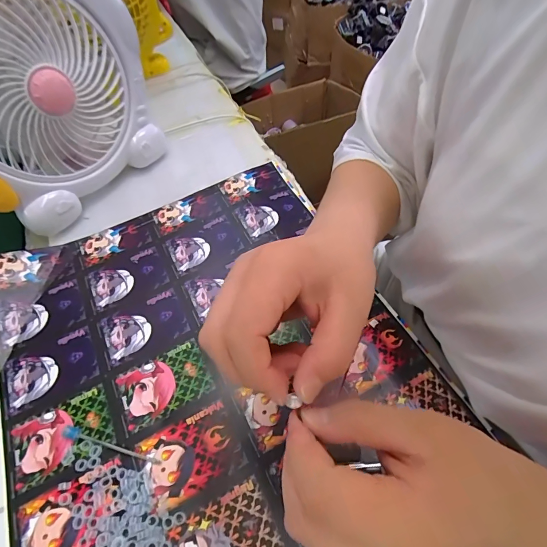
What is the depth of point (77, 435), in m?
0.28
